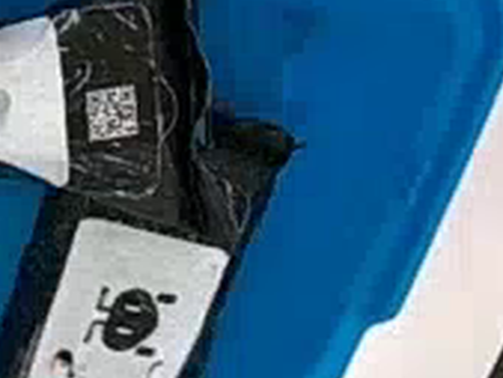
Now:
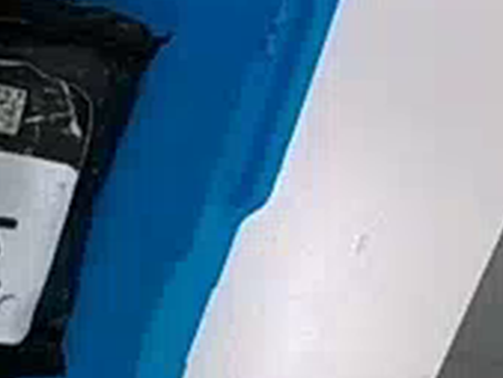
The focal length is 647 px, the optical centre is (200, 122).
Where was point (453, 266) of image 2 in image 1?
[480, 340]
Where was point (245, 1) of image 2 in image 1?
[383, 152]
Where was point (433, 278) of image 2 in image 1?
[463, 351]
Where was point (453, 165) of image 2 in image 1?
[488, 256]
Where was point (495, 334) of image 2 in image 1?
hidden
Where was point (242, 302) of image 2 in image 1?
hidden
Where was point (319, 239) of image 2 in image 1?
hidden
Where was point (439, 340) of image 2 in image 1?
out of view
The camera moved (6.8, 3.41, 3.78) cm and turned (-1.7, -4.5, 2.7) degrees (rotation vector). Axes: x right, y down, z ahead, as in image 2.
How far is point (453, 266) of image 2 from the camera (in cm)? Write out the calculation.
Match in image 1: (480, 340)
Lens distortion: small
Without the rotation = (480, 340) rotated by (1.7, 4.5, -2.7) degrees = (550, 312)
Disparity in x = 550 - 453 = 97 px
Pixels from centre = 550 - 200 = 350 px
Depth = (focal length * move right - pixels from centre * move ahead) / disparity = (647 * 6.8 - 350 * 3.78) / 97 = (4399.6 - 1323) / 97 = 3076.6 / 97 = 31.7 cm
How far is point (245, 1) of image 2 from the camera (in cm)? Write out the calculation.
Match in image 1: (383, 152)
Lens distortion: small
Without the rotation = (383, 152) rotated by (1.7, 4.5, -2.7) degrees = (440, 123)
Disparity in x = 440 - 245 = 195 px
Pixels from centre = 440 - 200 = 240 px
Depth = (focal length * move right - pixels from centre * move ahead) / disparity = (647 * 6.8 - 240 * 3.78) / 195 = (4399.6 - 907.2) / 195 = 3492.4 / 195 = 17.9 cm
